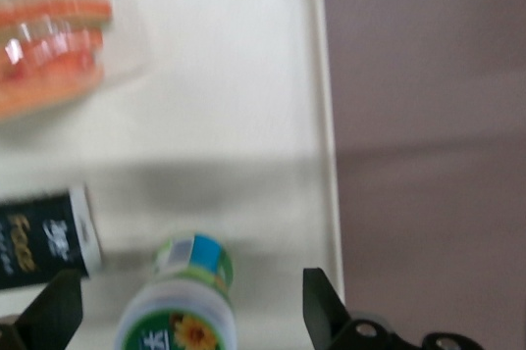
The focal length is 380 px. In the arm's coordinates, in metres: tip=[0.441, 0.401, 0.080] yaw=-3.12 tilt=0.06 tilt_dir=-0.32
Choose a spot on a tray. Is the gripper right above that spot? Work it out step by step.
Tray: pixel (273, 84)
Going straight down, the gripper lands at: (211, 213)
Offset right in the picture ~ 0.039 m
Offset up in the picture ~ 0.079 m
Picture right, in the arm's axes = (cos(yaw), sin(yaw)) = (cos(-3.12), sin(-3.12)) = (-1.000, -0.022)
Picture up, in the arm's axes = (-sin(yaw), cos(yaw)) = (0.022, -1.000)
Move = offset right * picture right + offset up * picture up = 0.039 * (-1.000, -0.022) + 0.079 * (0.022, -1.000) = (-0.037, -0.080) m
Goal = tip + move = (0.441, 0.401) + (-0.037, -0.080) = (0.404, 0.321) m
Length of the move = sqrt((-0.037)**2 + (-0.080)**2) = 0.088 m
Lined up (within 0.02 m)? 0.088 >= 0.02, so no
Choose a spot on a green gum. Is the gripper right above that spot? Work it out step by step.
Green gum: pixel (179, 336)
Going straight down, the gripper lands at: (211, 213)
Offset right in the picture ~ -0.008 m
Offset up in the picture ~ -0.027 m
Picture right, in the arm's axes = (cos(yaw), sin(yaw)) = (cos(-3.12), sin(-3.12)) = (-1.000, -0.022)
Picture up, in the arm's axes = (-sin(yaw), cos(yaw)) = (0.022, -1.000)
Move = offset right * picture right + offset up * picture up = -0.008 * (-1.000, -0.022) + (-0.027) * (0.022, -1.000) = (0.007, 0.027) m
Goal = tip + move = (0.441, 0.401) + (0.007, 0.027) = (0.448, 0.428) m
Length of the move = sqrt(0.007**2 + 0.027**2) = 0.028 m
Lined up (within 0.02 m)? 0.028 >= 0.02, so no
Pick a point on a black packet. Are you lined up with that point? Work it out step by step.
Black packet: pixel (24, 237)
Going straight down, the gripper lands at: (211, 213)
Offset right in the picture ~ -0.105 m
Offset up in the picture ~ -0.006 m
Picture right, in the arm's axes = (cos(yaw), sin(yaw)) = (cos(-3.12), sin(-3.12)) = (-1.000, -0.022)
Picture up, in the arm's axes = (-sin(yaw), cos(yaw)) = (0.022, -1.000)
Move = offset right * picture right + offset up * picture up = -0.105 * (-1.000, -0.022) + (-0.006) * (0.022, -1.000) = (0.105, 0.008) m
Goal = tip + move = (0.441, 0.401) + (0.105, 0.008) = (0.546, 0.409) m
Length of the move = sqrt(0.105**2 + 0.008**2) = 0.105 m
Lined up (within 0.02 m)? 0.105 >= 0.02, so no
